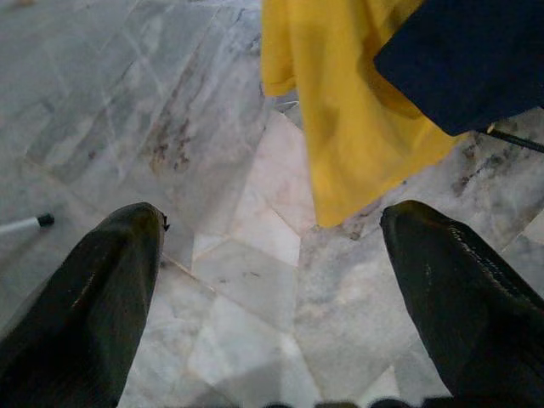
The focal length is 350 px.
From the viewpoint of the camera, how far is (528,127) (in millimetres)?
908

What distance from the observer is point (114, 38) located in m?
1.16

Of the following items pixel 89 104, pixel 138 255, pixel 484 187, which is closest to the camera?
pixel 138 255

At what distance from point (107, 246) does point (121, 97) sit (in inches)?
42.85

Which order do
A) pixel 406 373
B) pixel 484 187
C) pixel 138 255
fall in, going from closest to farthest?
pixel 138 255, pixel 406 373, pixel 484 187

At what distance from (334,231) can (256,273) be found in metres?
0.20

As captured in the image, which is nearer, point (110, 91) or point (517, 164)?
point (517, 164)

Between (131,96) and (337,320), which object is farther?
(131,96)

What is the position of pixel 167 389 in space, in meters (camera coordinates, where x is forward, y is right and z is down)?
(0.663, -0.201, 0.363)

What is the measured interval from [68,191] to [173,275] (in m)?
0.37

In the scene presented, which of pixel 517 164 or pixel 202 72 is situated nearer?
pixel 517 164

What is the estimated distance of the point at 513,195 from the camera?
0.81 m

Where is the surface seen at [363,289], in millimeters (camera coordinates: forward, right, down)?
(731, 194, 187)

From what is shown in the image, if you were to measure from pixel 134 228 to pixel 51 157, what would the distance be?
102.7cm

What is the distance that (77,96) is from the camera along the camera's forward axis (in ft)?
3.40

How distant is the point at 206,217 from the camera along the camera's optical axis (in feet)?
2.71

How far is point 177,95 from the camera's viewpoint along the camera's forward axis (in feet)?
3.34

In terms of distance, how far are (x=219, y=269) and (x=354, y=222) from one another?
0.33m

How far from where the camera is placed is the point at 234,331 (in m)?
0.70

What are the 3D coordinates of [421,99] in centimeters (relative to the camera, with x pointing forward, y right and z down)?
(21.0, 9.1, -6.2)

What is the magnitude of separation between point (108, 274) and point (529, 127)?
1.12m

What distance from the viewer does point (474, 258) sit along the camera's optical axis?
0.217 ft

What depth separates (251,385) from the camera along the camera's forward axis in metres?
0.66
